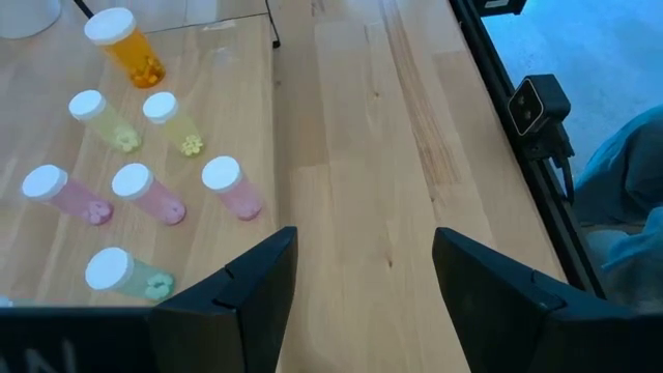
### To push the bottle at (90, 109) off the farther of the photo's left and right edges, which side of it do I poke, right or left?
left

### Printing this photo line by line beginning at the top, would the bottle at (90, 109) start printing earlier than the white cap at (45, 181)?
yes

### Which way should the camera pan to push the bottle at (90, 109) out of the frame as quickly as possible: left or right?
right

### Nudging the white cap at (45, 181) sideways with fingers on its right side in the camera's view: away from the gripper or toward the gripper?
away from the gripper

